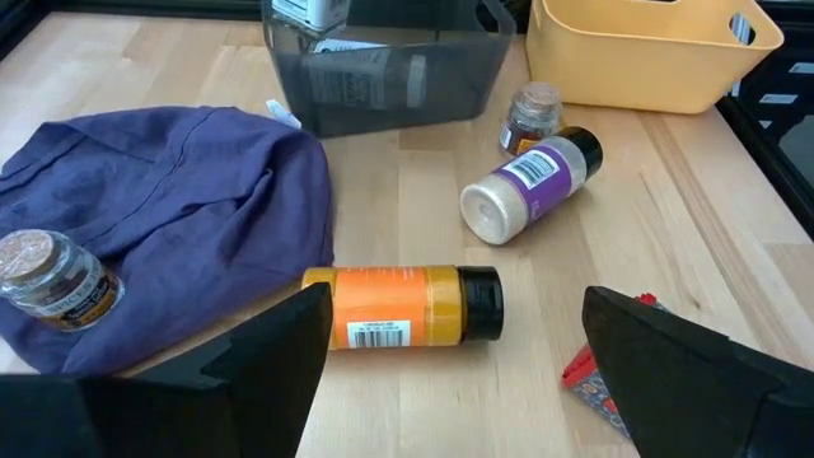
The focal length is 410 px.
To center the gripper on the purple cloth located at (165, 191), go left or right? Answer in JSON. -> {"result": "left"}
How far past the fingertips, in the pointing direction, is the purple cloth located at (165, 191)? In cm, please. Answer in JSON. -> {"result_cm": 19.0}
